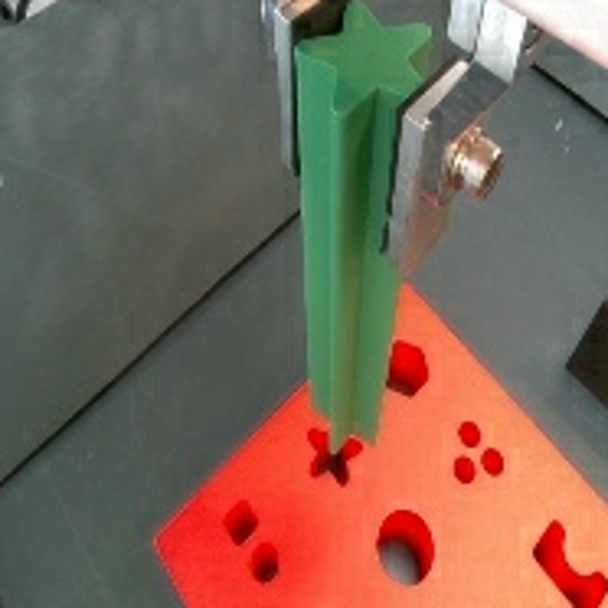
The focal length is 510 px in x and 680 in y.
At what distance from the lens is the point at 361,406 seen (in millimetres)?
223

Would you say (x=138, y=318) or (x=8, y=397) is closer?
(x=8, y=397)

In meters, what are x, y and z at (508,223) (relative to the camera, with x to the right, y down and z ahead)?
(0.199, -0.058, 0.487)

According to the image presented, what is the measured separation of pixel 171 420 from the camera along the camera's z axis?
41.7 centimetres

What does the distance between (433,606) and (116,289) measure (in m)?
0.294

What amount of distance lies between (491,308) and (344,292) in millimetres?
313

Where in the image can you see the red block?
[413,544]

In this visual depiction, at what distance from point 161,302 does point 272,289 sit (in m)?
0.097

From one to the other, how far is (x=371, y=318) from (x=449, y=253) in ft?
1.021

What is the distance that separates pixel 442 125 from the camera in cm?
10.7

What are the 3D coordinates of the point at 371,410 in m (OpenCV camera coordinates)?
(0.029, 0.034, 0.221)

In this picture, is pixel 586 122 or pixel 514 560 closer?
pixel 514 560

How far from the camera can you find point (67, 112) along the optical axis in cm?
37.7

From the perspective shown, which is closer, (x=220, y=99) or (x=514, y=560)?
(x=514, y=560)

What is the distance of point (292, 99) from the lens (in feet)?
0.454

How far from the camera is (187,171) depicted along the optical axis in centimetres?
43.6

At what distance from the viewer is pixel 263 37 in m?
0.451

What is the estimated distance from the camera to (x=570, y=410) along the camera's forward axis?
40.4 centimetres
